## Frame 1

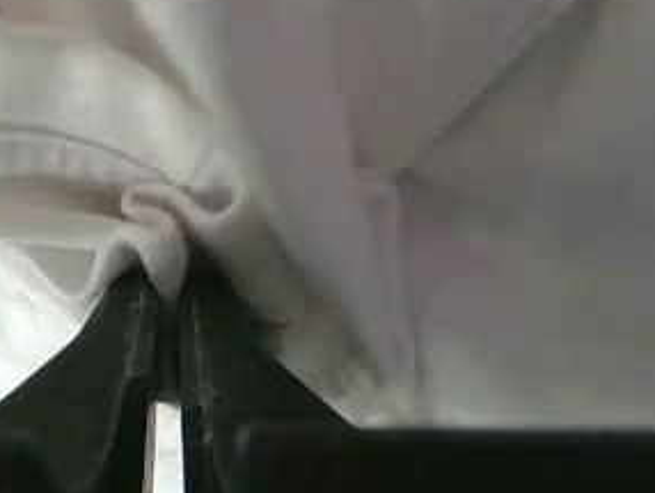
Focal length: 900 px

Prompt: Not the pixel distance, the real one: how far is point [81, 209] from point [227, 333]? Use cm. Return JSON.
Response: {"result_cm": 4.9}

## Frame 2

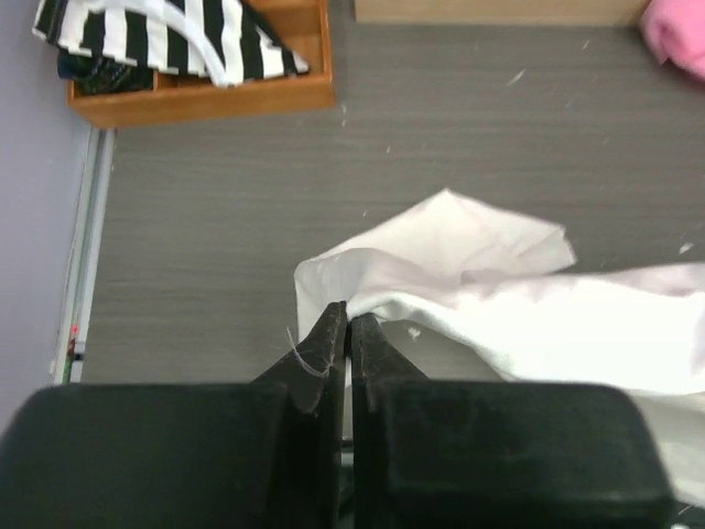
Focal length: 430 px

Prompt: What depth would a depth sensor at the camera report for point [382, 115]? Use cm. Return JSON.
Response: {"result_cm": 45.6}

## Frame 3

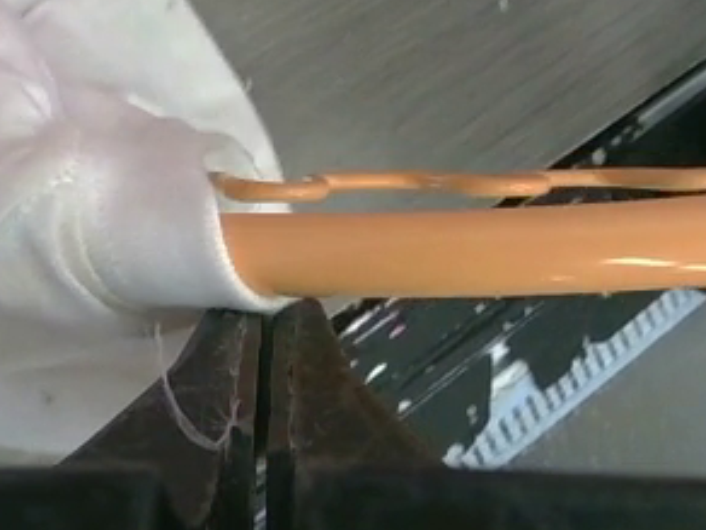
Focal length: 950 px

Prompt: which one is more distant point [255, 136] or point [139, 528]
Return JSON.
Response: {"result": "point [255, 136]"}

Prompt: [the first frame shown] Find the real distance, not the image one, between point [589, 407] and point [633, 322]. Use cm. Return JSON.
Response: {"result_cm": 1.6}

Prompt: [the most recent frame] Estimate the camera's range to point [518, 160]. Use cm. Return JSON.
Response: {"result_cm": 54.7}

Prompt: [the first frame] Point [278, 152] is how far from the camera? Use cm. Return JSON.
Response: {"result_cm": 12.5}

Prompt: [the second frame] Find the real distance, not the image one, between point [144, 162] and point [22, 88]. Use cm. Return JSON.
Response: {"result_cm": 12.0}

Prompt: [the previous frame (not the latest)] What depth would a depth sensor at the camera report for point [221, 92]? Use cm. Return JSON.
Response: {"result_cm": 41.5}

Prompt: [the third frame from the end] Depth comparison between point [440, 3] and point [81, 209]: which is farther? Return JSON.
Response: {"result": "point [81, 209]"}

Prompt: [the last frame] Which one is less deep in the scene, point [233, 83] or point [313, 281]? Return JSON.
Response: {"result": "point [313, 281]"}

